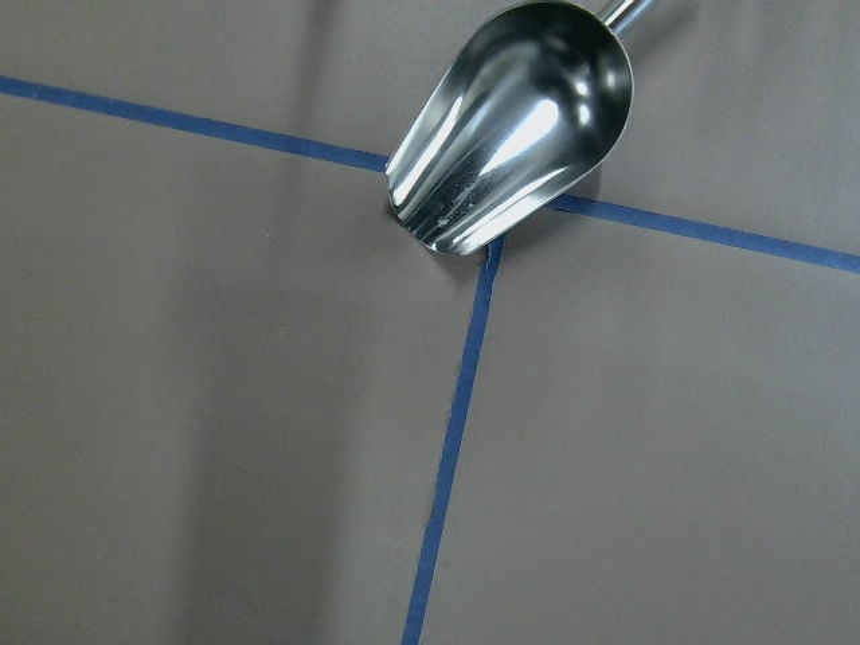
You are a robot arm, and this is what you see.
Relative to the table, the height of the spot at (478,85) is 0.026 metres.
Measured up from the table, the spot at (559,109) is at 0.025 metres.
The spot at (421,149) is 0.020 metres above the table.
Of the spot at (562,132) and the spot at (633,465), the spot at (633,465) is lower.
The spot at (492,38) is 0.035 metres above the table.
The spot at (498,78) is 0.024 metres above the table.
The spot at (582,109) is 0.028 metres above the table.
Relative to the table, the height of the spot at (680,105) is 0.000 metres.
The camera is 0.371 metres above the table.
